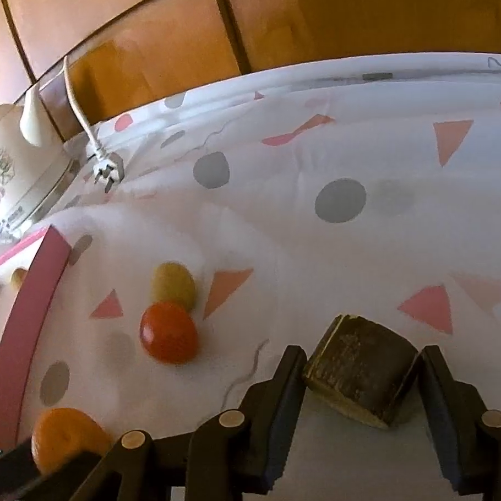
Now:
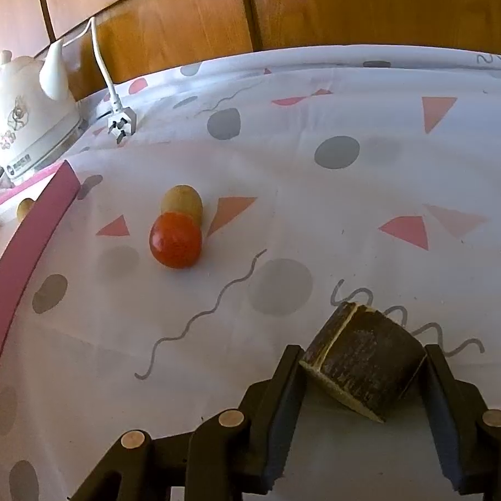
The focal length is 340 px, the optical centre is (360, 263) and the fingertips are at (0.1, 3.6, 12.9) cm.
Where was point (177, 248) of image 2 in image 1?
[169, 344]
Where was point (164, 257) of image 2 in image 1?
[159, 353]
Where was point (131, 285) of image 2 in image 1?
[131, 381]
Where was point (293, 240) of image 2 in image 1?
[298, 327]
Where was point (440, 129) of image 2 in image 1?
[457, 160]
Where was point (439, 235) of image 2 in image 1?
[466, 312]
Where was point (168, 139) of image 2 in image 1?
[153, 192]
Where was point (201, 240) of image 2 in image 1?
[196, 329]
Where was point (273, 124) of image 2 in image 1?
[266, 167]
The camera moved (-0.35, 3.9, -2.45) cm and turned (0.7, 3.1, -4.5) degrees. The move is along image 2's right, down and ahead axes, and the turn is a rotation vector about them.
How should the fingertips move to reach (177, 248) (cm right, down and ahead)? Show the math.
Same point in image 1: (169, 344)
Lens distortion: too large to triangulate
Depth by eye ≈ 14.6 cm
Right of the camera ≈ -8.8 cm
Down from the camera ≈ -0.7 cm
Offset = (right, down, depth) - fingertips = (-8.8, -0.7, 14.6) - (0.1, 3.6, 12.9) = (-8.9, -4.3, 1.7) cm
Between the fingers? no
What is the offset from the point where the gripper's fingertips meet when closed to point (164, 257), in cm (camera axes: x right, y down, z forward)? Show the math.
Same point in image 1: (159, 353)
Lens distortion: too large to triangulate
Depth by eye ≈ 14.7 cm
Right of the camera ≈ -9.6 cm
Down from the camera ≈ -0.3 cm
Offset = (right, down, depth) - fingertips = (-9.6, -0.3, 14.7) - (0.1, 3.6, 12.9) = (-9.7, -3.9, 1.8) cm
Between the fingers? no
